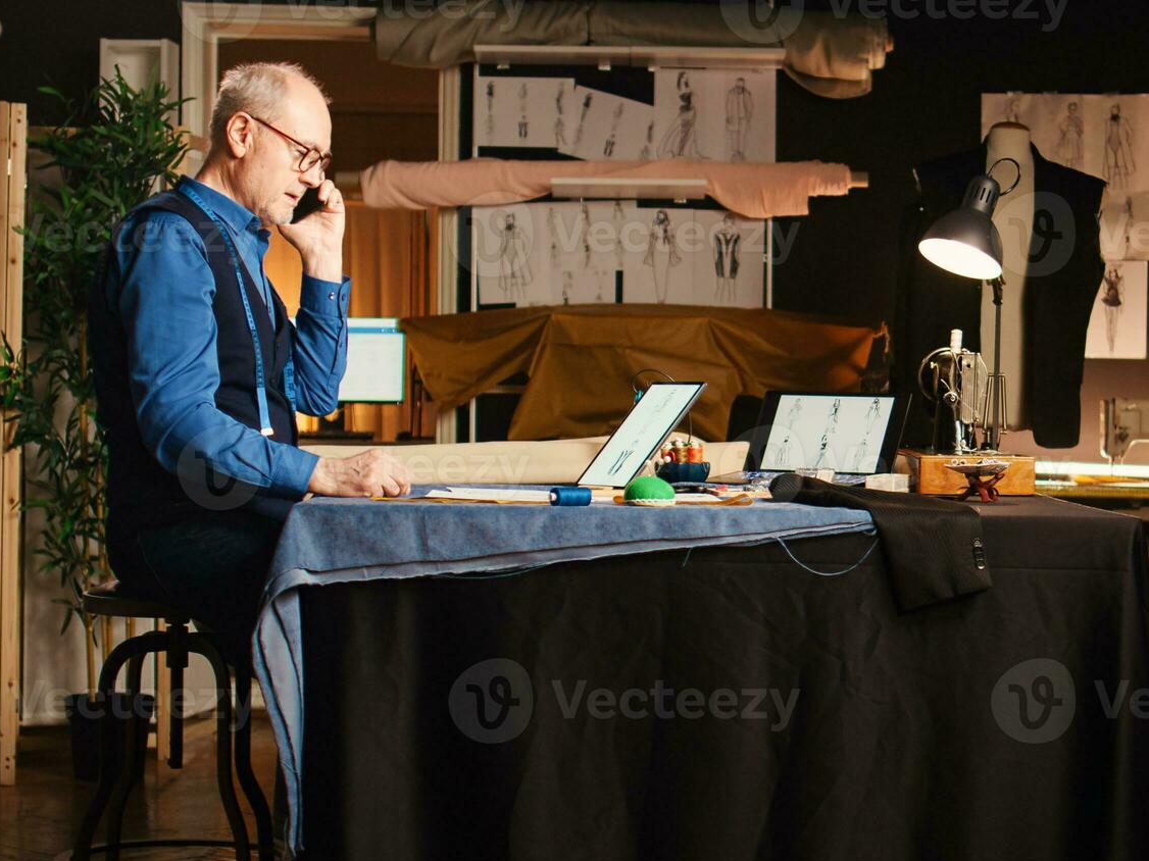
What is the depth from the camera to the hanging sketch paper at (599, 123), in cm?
543.0
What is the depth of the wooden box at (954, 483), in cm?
272.5
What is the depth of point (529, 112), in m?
5.414
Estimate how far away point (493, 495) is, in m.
2.369
